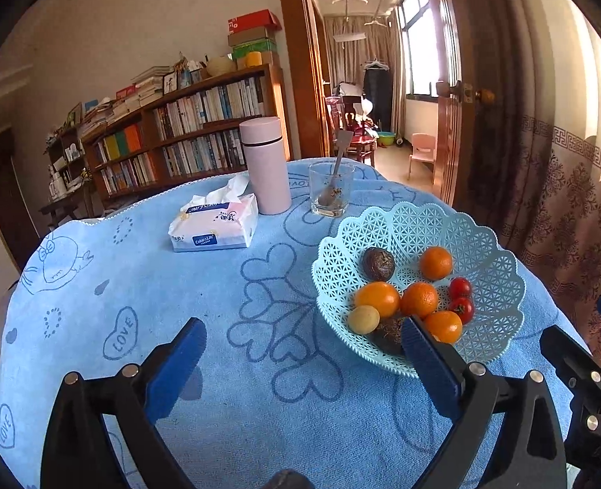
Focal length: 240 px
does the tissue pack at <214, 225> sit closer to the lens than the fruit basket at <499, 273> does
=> no
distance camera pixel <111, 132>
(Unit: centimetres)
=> 123.3
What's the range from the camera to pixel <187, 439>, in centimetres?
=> 14.0
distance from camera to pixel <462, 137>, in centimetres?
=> 51.7
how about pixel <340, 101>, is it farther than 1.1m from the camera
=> yes
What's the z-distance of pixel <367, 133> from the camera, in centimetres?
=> 297.0
